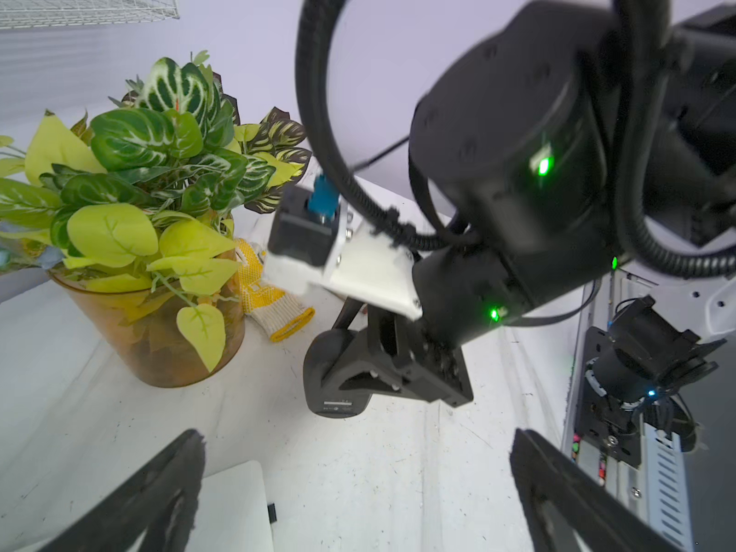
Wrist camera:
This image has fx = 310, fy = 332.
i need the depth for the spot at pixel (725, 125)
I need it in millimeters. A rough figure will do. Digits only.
116
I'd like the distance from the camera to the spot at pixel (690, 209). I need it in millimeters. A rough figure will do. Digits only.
125
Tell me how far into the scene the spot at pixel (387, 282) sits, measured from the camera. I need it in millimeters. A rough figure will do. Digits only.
171
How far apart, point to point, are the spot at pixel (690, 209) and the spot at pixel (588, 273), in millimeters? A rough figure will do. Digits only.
41
